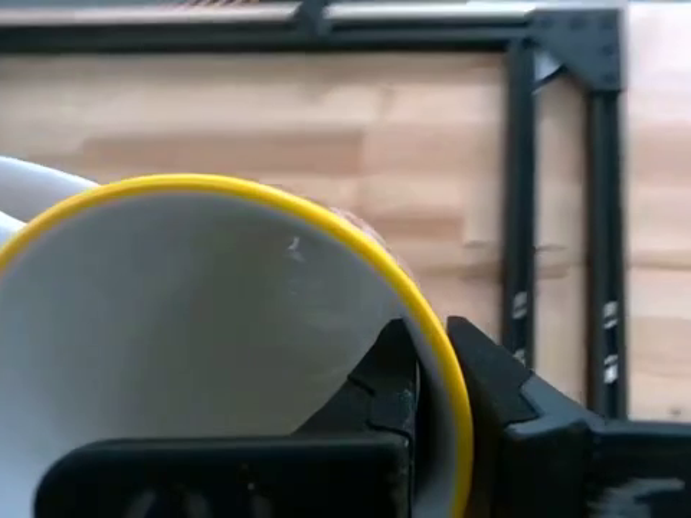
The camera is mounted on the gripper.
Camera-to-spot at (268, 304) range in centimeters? Its depth is about 12.6 cm.
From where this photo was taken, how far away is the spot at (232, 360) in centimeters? Maybe 13.1 cm.
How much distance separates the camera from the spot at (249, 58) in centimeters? Depth: 37.4 cm.
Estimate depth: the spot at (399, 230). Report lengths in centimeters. About 32.8 cm.
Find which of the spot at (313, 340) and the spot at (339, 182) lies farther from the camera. It's the spot at (339, 182).
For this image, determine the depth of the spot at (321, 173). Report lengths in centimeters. The spot at (321, 173) sits about 34.6 cm away.
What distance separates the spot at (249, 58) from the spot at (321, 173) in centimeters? Straight line: 11.4 cm.
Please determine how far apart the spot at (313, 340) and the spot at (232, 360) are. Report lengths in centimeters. I get 2.3 cm.
